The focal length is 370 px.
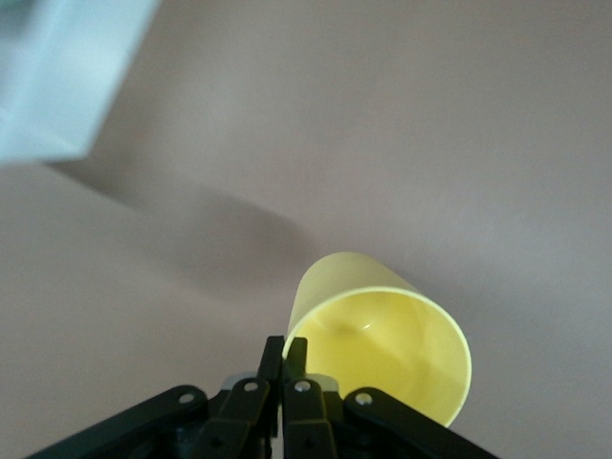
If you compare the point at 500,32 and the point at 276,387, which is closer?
the point at 276,387

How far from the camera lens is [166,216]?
281mm

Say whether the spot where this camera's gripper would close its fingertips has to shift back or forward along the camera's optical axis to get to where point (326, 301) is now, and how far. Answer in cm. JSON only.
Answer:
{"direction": "back", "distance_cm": 2.3}

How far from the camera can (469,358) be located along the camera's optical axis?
0.498 feet

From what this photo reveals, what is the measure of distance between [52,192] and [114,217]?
48 millimetres

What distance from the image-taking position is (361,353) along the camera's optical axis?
222mm

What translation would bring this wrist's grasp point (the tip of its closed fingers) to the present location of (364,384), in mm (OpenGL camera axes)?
(40, -19, -33)

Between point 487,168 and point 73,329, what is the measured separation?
35.0 cm

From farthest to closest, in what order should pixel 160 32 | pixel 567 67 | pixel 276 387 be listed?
pixel 567 67 → pixel 160 32 → pixel 276 387

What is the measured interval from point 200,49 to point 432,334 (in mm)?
244

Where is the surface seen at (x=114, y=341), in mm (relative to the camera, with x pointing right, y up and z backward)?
(-155, -86, -293)

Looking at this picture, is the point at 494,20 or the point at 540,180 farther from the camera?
the point at 540,180

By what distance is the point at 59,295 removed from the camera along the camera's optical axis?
11.23 inches

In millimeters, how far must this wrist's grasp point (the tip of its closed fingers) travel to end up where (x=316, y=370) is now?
47

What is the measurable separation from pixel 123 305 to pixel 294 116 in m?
0.197

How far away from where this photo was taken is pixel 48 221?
27.7 cm

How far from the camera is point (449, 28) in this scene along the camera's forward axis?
0.894 ft

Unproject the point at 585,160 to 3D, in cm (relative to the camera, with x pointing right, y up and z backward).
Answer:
(22.1, 5.9, -29.3)

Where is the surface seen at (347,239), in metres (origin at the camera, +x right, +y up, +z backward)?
(0.030, -0.005, -0.292)

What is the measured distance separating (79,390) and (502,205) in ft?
1.220

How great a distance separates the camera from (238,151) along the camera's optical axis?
277mm

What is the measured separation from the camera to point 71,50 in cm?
26.0

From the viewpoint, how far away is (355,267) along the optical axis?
0.199m

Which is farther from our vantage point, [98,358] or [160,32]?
[98,358]

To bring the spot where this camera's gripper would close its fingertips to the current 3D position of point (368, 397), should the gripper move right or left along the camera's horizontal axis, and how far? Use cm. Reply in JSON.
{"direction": "right", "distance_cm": 2.8}

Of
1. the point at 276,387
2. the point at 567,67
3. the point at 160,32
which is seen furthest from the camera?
the point at 567,67

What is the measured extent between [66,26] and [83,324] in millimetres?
220
